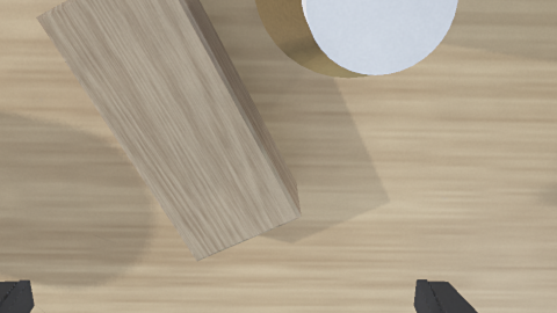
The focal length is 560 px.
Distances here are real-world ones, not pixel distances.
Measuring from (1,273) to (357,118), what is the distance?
0.591ft

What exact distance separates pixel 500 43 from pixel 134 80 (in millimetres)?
143

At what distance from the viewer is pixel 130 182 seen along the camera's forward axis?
0.242 m

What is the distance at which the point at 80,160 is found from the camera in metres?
0.236

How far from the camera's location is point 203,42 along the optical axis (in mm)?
186

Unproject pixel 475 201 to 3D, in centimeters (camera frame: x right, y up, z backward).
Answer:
(8.8, -2.0, -25.2)

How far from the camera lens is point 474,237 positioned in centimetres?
26.1

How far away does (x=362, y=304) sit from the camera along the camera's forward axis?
0.275m

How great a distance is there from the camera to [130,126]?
0.198 meters

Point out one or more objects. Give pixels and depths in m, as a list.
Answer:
- block [175,103]: 0.195 m

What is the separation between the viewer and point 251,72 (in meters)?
0.223

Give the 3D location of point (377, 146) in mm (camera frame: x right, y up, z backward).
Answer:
(42, 4, -239)

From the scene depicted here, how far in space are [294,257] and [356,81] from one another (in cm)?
8.9

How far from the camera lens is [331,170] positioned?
0.243 metres
